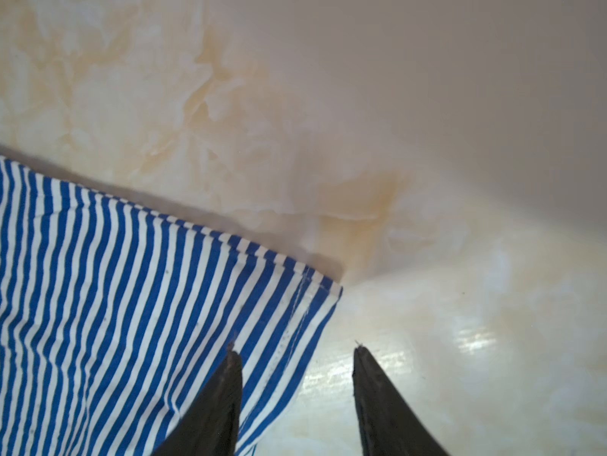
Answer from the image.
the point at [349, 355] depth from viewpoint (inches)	5.1
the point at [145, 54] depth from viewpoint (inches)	4.7
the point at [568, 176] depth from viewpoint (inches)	3.9
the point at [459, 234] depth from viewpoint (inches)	4.3
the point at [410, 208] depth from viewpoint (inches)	4.4
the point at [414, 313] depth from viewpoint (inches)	4.7
